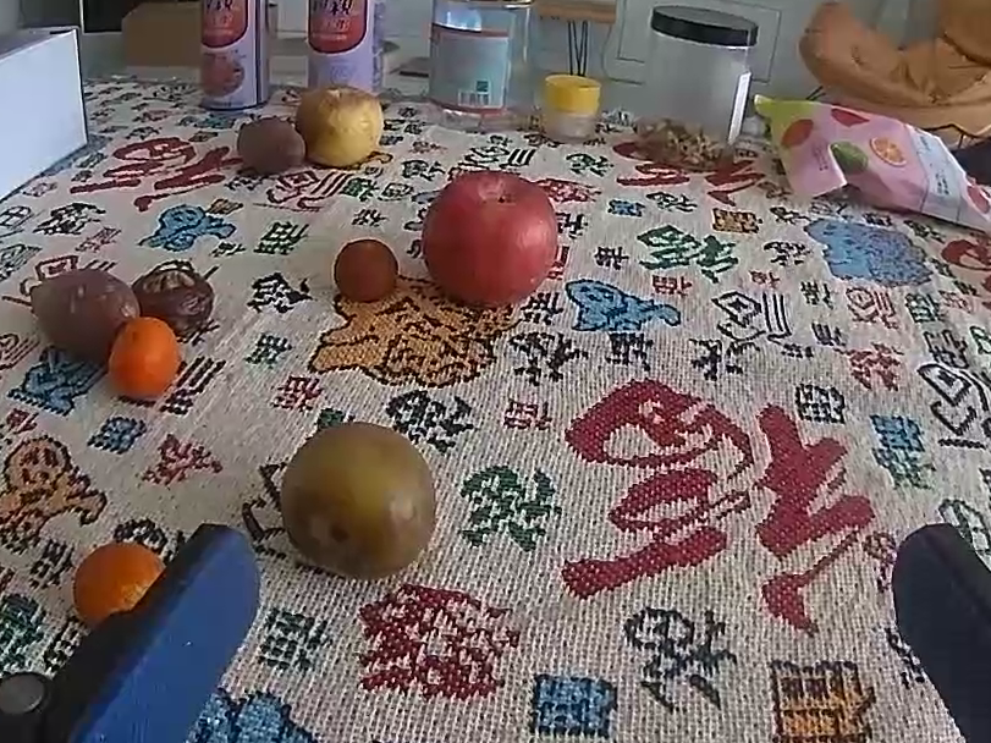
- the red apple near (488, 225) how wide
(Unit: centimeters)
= 6
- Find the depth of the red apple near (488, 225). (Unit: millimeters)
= 335
